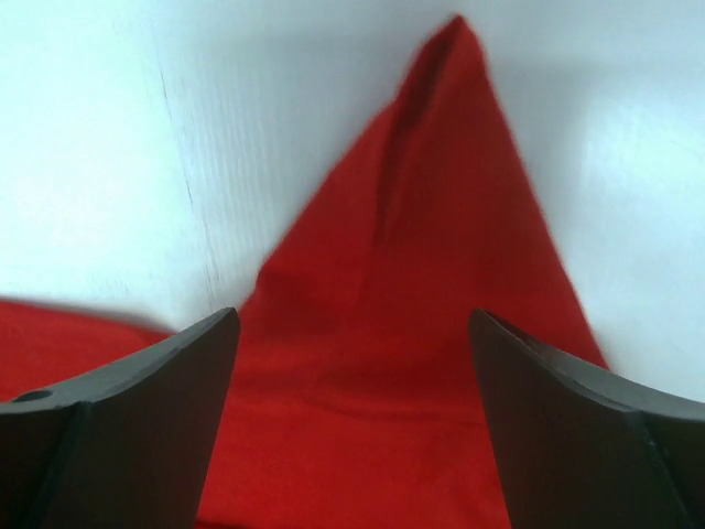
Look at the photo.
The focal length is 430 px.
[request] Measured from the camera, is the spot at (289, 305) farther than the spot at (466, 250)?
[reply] yes
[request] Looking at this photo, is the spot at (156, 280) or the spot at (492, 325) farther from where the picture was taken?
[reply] the spot at (156, 280)
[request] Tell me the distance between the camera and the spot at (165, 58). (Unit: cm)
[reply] 15.3cm
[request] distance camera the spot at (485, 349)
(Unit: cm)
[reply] 13.1cm
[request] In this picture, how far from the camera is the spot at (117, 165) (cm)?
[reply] 17.9cm
